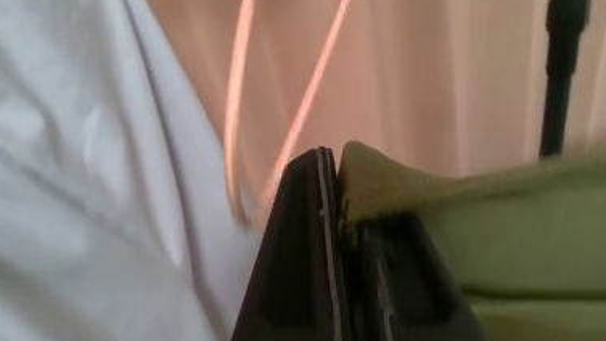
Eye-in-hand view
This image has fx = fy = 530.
<question>How far is point 569,58 from me, looking through this camera? No need to be exact.</question>
<answer>47 centimeters</answer>
<question>How far into the scene is point 274,290, counting from the camera? No need to be exact.</question>
<answer>9 centimeters</answer>
<question>what depth is point 206,76 at
No need to be exact.</question>
<answer>65 centimeters</answer>
<question>depth from camera for point 352,115
No need to be exact.</question>
<answer>82 centimeters</answer>
<question>Estimate depth: point 73,327. No need to be exact.</question>
<answer>32 centimeters</answer>
<question>Would you say point 108,100 or point 4,26 is farther from the camera?</question>
<answer>Point 108,100</answer>
